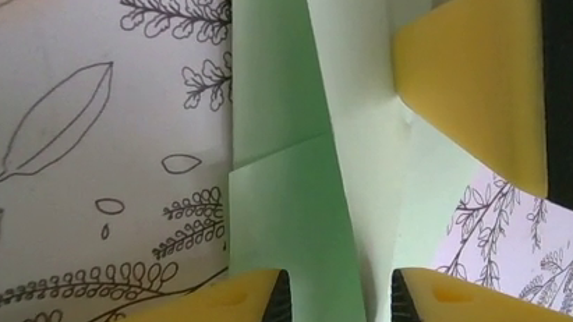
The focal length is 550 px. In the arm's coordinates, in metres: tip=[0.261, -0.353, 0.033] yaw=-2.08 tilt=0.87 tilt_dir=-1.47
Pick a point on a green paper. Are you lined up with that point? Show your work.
Green paper: at (290, 225)
Spot straight below the gripper: (280, 269)
Offset right in the picture ≈ 0.004 m
Offset up in the picture ≈ 0.008 m
Picture right, in the arm's axes = (cos(yaw), sin(yaw)) = (cos(-2.08), sin(-2.08)) = (-0.487, -0.873)
Picture up, in the arm's axes = (-sin(yaw), cos(yaw)) = (0.873, -0.487)
Move = offset right × picture right + offset up × picture up = 0.004 × (-0.487, -0.873) + 0.008 × (0.873, -0.487) = (0.005, -0.007) m
New position = tip + move = (0.261, -0.353) + (0.005, -0.007) = (0.266, -0.360) m
Distance to move = √(0.005² + (-0.007)²) = 0.009 m
Lined up (within 0.02 m)? 0.009 < 0.02, so yes
